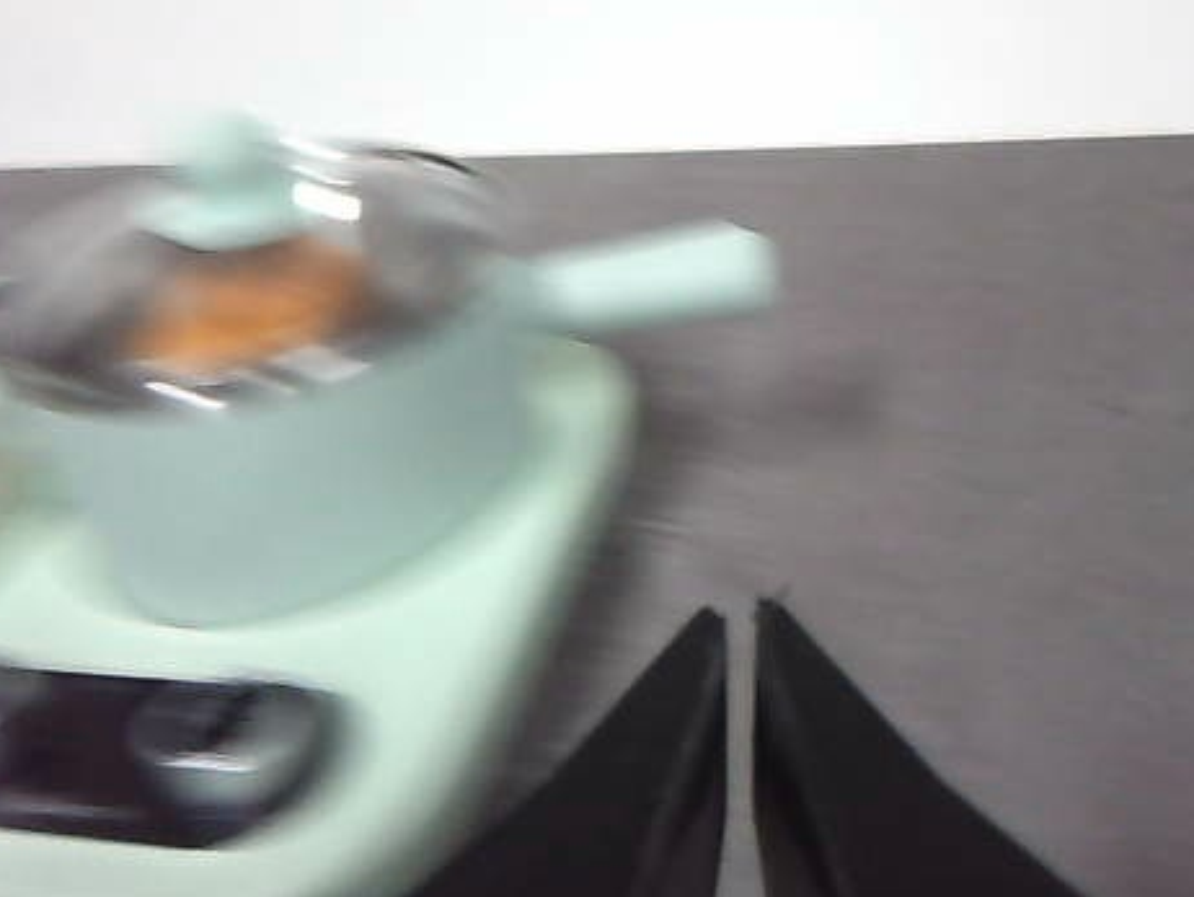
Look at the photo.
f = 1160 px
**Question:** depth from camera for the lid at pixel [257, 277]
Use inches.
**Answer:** 14.0 in

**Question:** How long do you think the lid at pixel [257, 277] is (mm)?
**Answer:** 149 mm

